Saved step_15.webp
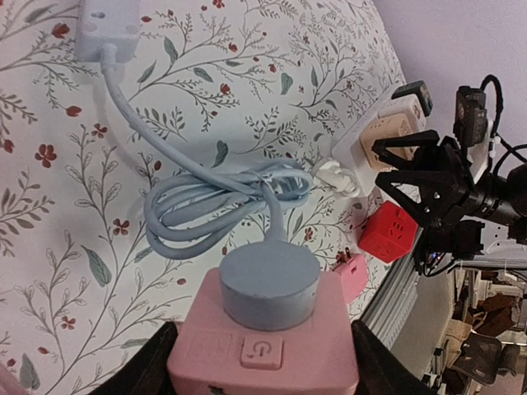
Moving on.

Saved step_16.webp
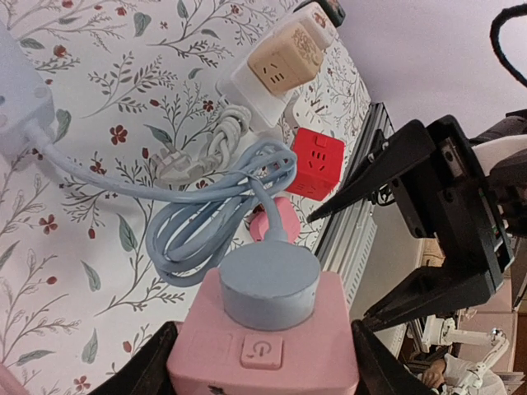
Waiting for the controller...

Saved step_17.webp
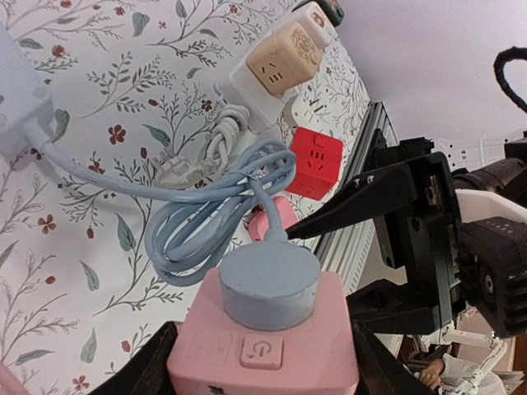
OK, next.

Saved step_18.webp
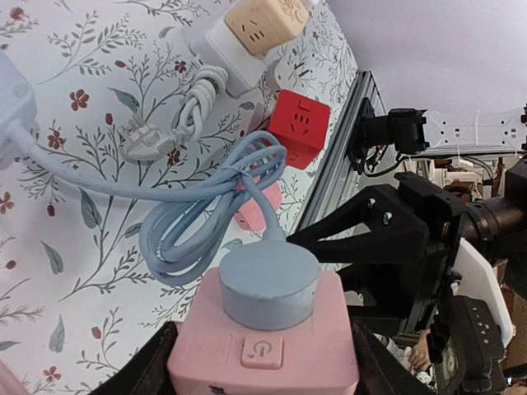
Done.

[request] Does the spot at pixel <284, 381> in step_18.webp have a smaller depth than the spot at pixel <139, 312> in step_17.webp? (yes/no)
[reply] Yes.
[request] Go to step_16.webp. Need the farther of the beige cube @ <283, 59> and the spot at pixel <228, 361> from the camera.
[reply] The beige cube @ <283, 59>.
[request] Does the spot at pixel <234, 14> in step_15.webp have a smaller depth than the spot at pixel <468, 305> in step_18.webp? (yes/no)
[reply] No.
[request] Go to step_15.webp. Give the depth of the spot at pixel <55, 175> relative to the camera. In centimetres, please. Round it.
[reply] Roughly 17 cm.
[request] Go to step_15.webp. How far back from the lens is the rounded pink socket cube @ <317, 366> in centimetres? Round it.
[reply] Roughly 7 cm.
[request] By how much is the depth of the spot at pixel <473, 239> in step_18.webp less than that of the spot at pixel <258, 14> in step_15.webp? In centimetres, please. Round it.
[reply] 15 cm.
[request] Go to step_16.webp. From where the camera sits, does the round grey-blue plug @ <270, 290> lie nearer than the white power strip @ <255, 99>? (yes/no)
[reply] Yes.
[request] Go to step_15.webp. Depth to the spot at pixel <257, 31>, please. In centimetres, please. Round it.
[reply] Roughly 29 cm.
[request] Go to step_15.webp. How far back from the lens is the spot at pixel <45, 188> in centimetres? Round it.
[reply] Roughly 16 cm.
